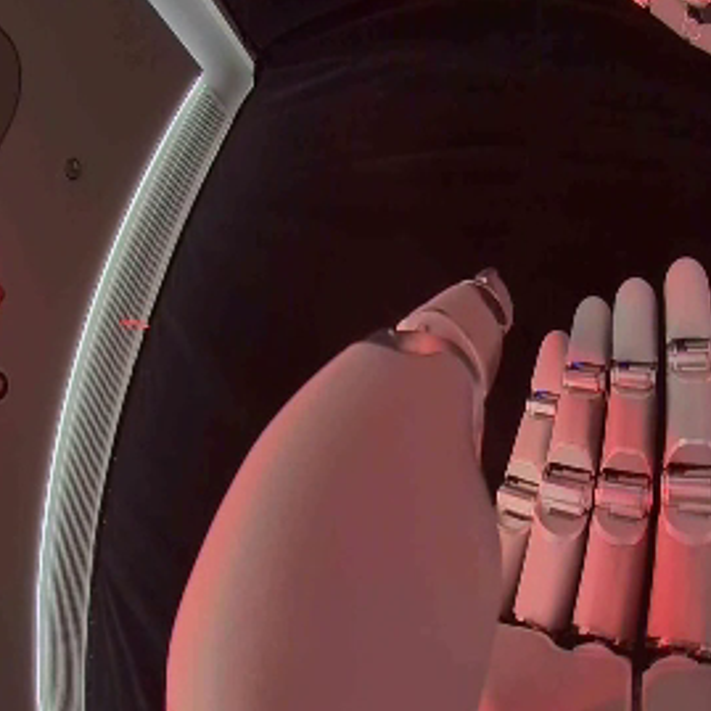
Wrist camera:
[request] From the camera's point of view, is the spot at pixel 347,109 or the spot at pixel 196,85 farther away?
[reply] spot at pixel 196,85
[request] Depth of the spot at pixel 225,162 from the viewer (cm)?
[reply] 127.9
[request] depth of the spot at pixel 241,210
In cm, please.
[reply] 110.0
